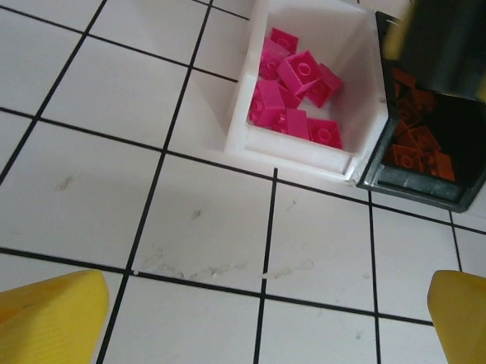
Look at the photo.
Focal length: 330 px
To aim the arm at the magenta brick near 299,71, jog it 32 mm right and 17 mm up.
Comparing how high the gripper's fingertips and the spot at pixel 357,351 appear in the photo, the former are higher.
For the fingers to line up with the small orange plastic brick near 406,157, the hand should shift 143 mm right.
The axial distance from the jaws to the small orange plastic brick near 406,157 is 231 mm.
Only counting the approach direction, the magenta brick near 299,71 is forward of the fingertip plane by 245 mm.
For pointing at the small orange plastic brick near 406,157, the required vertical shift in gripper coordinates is down.
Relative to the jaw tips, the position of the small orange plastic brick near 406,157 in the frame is higher.
